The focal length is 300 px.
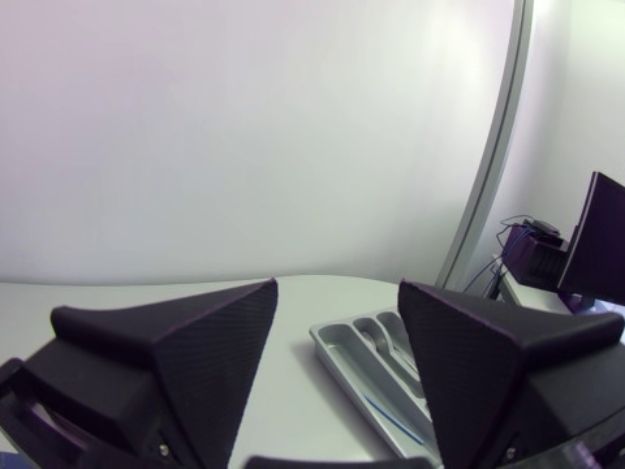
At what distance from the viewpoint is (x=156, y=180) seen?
55.6 cm

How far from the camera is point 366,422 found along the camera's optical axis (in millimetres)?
420

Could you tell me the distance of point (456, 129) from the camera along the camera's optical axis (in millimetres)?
906

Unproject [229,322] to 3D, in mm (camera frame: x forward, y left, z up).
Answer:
(74, 22, -23)

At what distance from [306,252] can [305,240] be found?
0.039m

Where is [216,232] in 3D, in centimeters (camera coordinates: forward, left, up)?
(67.6, 22.7, 0.2)

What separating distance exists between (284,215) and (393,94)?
447 mm

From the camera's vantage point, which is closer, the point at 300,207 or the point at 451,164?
the point at 300,207

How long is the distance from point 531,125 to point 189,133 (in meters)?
1.608

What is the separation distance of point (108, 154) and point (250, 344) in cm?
58.9

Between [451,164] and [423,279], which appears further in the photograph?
[423,279]

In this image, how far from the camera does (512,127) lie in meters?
0.619

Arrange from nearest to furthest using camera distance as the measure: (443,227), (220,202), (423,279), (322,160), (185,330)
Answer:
(185,330) < (220,202) < (322,160) < (443,227) < (423,279)

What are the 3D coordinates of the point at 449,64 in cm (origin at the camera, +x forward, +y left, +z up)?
(76.4, -43.8, 54.7)

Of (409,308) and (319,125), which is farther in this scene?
(319,125)

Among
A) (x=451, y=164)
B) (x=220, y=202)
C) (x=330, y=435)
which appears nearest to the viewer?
(x=330, y=435)

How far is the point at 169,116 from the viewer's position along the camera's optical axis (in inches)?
20.14

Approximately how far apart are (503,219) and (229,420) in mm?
1691

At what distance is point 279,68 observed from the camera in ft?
1.857

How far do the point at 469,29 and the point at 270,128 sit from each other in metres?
0.791

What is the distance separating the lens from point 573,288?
2.500ft

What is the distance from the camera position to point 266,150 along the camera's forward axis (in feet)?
2.110

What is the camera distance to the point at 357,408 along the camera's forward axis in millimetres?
447
